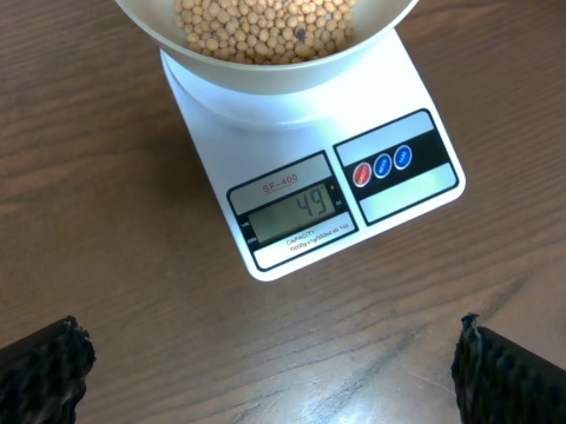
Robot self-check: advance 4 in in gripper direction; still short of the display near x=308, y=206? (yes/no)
Yes
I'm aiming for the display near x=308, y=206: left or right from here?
right
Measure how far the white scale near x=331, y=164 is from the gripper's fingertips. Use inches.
6.5
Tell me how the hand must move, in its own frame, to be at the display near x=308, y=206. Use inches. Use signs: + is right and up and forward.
[0.8, -1.2, 5.8]
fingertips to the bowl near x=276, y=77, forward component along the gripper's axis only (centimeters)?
10.9
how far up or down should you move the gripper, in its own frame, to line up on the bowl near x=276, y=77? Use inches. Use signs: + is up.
2.0
